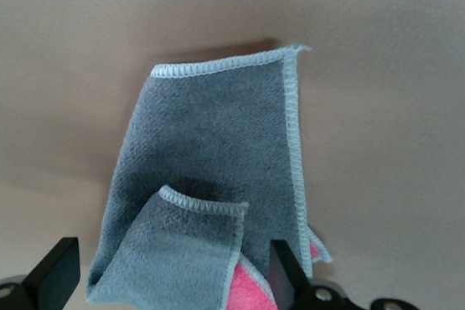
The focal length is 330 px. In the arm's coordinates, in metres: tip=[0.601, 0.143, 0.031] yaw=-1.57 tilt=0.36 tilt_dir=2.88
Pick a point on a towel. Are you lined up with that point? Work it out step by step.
Towel: at (207, 184)
Spot straight below the gripper: (179, 237)
Offset right in the picture: about 0.013 m
Offset up in the picture: about 0.019 m
Picture right, in the arm's axes = (cos(yaw), sin(yaw)) = (cos(-1.57), sin(-1.57)) = (0.001, -1.000)
Picture up, in the arm's axes = (-sin(yaw), cos(yaw)) = (1.000, 0.001)
Move = offset right * picture right + offset up * picture up = 0.013 * (0.001, -1.000) + 0.019 * (1.000, 0.001) = (0.019, -0.013) m
Target = tip + move = (0.601, 0.143) + (0.019, -0.013) = (0.620, 0.130) m
Distance to move = sqrt(0.019^2 + (-0.013)^2) = 0.023 m
Lined up (within 0.02 m)? 0.023 >= 0.02, so no
